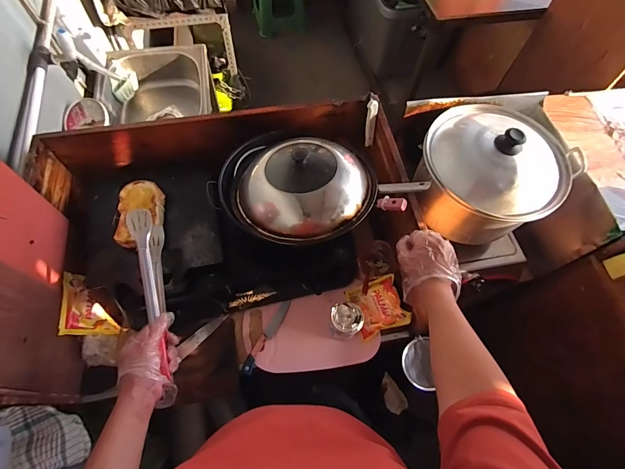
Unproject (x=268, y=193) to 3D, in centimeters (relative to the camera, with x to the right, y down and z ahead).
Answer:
(-9.9, -9.3, 76.3)

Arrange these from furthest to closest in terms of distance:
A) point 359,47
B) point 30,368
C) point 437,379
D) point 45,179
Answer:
point 359,47
point 45,179
point 30,368
point 437,379

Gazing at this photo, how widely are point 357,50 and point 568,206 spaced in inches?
82.83

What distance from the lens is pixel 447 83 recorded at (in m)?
2.241

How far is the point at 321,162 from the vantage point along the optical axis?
28.04 inches

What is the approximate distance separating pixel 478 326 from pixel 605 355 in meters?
0.378

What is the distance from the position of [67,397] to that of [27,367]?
0.461 feet

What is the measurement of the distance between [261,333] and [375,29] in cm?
213.4

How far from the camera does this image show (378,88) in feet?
7.758

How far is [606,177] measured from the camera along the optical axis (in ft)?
3.648

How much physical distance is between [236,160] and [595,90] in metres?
1.442

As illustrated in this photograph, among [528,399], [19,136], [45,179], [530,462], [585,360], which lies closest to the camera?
[530,462]

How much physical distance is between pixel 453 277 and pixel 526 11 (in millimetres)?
1670

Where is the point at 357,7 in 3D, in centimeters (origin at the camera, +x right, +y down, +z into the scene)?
(32.5, -163.5, 242.0)

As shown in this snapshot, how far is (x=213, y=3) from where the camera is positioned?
147.9cm

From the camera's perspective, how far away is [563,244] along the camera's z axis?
883 mm

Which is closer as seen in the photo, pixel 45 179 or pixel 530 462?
pixel 530 462

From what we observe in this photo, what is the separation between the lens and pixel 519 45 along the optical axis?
1.838 metres

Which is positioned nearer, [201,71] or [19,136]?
[19,136]

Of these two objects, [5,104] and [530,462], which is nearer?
[530,462]

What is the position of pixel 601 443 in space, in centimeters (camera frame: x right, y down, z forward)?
(77.0, 55.7, 89.5)

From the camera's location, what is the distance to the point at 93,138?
0.827m

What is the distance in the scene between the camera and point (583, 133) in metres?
1.197
